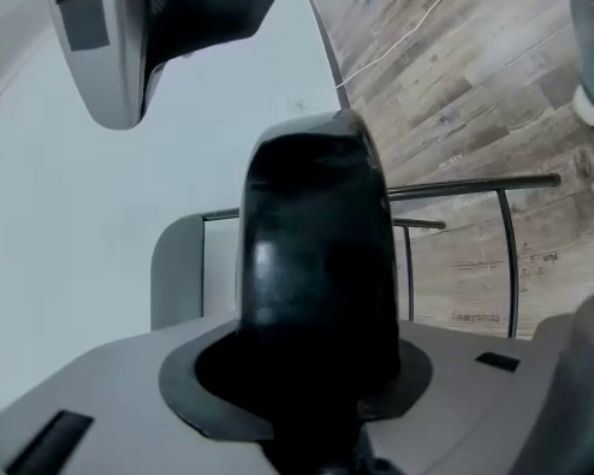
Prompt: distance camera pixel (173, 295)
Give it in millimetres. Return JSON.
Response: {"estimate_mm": 338}

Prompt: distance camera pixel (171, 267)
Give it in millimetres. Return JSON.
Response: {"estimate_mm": 353}

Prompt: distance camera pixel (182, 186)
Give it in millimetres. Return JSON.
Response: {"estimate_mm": 520}

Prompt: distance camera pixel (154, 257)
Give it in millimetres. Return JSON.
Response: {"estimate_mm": 367}

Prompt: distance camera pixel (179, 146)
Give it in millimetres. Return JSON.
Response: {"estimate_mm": 527}

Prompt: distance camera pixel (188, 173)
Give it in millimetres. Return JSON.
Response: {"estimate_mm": 532}

